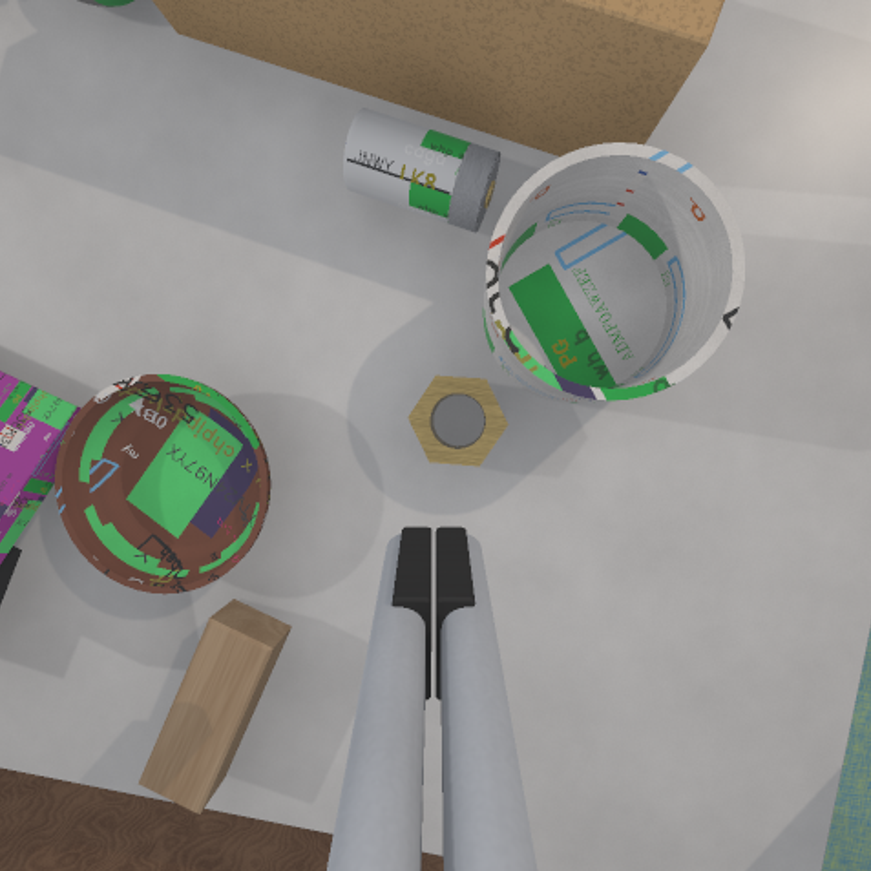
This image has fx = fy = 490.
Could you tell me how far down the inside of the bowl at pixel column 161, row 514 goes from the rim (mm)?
19
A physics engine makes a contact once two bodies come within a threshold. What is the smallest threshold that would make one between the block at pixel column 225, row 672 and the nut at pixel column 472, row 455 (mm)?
109
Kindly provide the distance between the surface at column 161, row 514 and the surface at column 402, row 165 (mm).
196
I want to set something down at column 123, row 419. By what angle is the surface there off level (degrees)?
44
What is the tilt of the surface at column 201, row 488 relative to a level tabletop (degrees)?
0
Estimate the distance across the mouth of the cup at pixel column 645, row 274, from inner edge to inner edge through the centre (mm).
78
